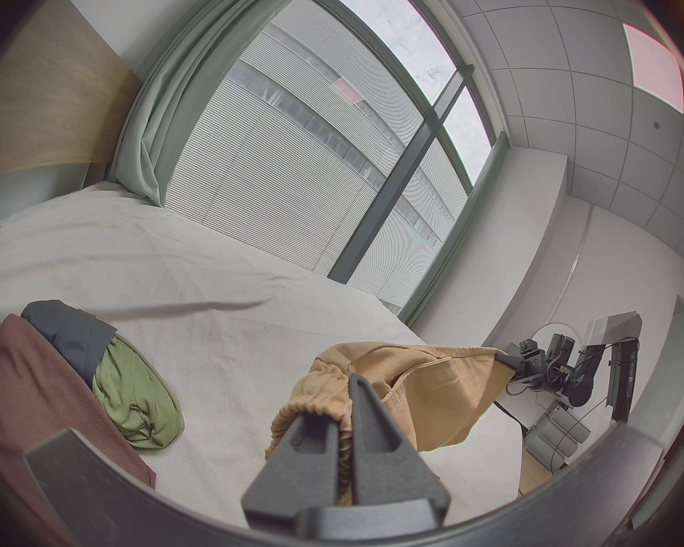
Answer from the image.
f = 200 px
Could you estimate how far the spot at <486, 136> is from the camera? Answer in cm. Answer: It's about 183.3 cm away.
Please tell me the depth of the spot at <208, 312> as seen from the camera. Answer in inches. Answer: Close to 15.4 in.
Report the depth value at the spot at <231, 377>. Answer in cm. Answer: 29.2 cm from the camera.
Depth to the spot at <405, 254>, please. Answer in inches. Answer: Its depth is about 71.6 in.
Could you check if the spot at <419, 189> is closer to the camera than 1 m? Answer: No
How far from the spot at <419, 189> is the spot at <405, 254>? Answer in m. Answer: They're about 0.597 m apart.
